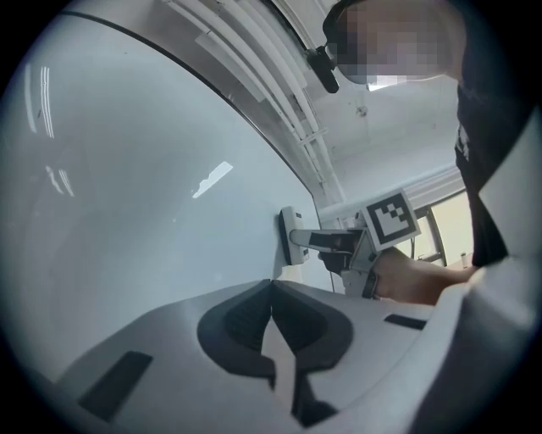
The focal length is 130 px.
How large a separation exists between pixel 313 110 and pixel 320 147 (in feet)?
1.772

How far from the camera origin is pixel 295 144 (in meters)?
2.106

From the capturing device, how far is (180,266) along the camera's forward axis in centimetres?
9.2

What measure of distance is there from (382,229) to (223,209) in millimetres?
195

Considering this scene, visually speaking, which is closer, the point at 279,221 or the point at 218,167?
the point at 218,167

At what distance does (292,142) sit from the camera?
2.047 metres

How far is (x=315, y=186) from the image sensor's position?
2.536 m

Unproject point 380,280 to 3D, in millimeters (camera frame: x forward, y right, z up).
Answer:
(138, 156, -92)

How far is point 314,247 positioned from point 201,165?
7.83 inches

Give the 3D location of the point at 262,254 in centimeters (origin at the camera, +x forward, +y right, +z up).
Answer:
(18.9, -1.3, -5.8)

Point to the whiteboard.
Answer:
(127, 203)

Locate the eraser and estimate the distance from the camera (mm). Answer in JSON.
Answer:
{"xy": [290, 236], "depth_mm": 233}

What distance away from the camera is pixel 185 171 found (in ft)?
0.393

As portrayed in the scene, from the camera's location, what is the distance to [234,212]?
16.5cm

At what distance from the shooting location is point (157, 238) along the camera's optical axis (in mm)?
83

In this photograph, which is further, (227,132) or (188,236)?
(227,132)

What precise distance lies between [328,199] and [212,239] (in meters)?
2.345

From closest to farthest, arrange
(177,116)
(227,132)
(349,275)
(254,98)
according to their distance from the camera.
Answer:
(177,116), (349,275), (227,132), (254,98)

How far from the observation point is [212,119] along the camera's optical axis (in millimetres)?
176
